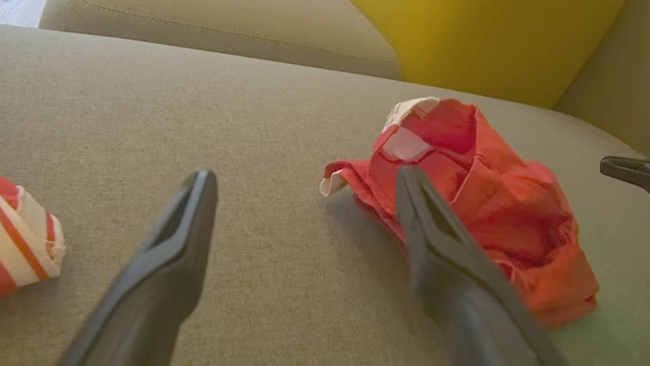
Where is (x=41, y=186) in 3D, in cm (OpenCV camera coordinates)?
(-15.5, 0.2, 24.2)

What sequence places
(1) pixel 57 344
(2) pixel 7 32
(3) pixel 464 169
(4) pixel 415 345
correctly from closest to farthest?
(1) pixel 57 344, (4) pixel 415 345, (3) pixel 464 169, (2) pixel 7 32

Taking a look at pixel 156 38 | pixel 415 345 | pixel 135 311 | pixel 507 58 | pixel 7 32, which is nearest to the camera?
pixel 135 311

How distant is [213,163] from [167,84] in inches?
4.15

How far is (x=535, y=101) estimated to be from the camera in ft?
2.753

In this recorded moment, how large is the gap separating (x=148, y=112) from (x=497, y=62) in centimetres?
62.7

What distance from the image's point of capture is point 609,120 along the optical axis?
31.74 inches

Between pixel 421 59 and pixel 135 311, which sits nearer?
pixel 135 311

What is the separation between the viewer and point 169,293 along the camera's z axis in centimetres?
7.7

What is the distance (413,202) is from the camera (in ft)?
0.312

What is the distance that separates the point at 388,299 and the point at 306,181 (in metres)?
0.096

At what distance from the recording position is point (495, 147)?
1.021ft

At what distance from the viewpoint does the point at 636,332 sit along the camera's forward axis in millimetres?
338

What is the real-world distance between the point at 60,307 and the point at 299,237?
0.130 meters

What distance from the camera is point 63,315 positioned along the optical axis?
7.87 inches

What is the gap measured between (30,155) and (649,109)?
34.38 inches

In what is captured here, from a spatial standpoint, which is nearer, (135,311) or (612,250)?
(135,311)

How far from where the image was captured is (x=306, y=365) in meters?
0.227

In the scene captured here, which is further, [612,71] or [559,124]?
[612,71]

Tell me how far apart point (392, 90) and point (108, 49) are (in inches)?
11.53

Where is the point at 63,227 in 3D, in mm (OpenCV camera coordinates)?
(-133, 23, 229)

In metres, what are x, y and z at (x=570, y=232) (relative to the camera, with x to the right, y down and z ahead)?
(0.147, 0.029, 0.288)

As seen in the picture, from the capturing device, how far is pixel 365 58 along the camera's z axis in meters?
0.754
